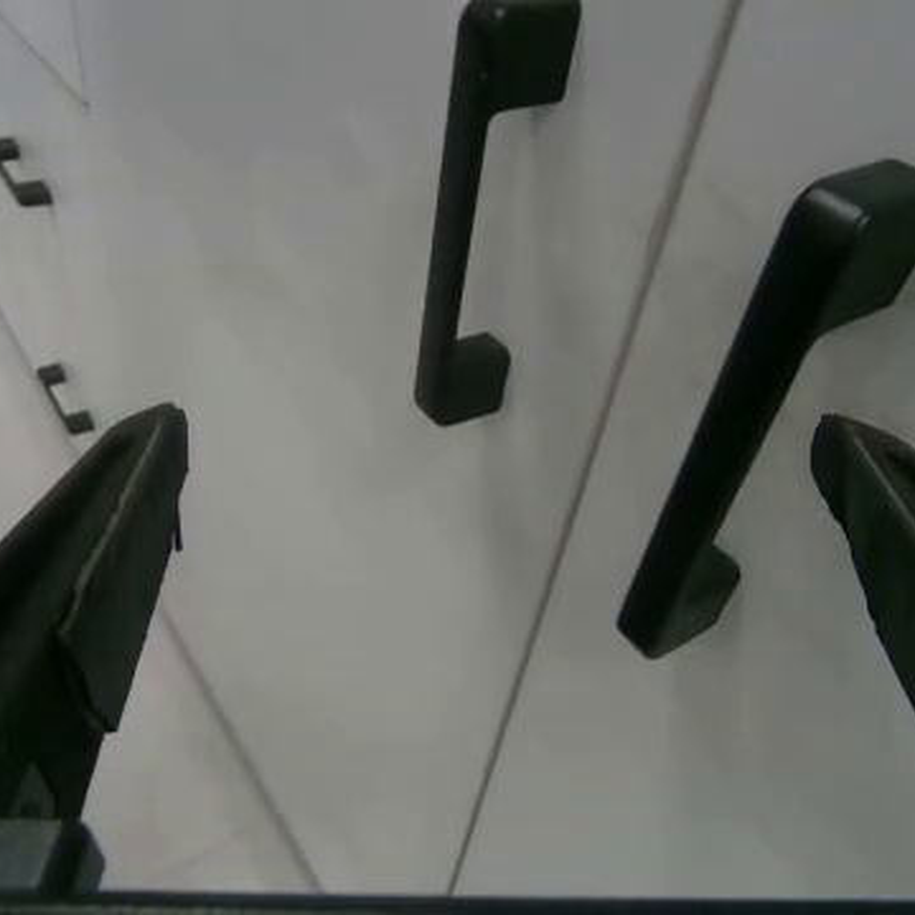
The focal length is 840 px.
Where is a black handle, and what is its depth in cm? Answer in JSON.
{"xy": [857, 227], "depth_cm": 11.9}
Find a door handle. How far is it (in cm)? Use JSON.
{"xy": [31, 194], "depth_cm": 61.9}
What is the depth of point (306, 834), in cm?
56.3
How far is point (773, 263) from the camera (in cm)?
12.7
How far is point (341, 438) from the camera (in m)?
0.323
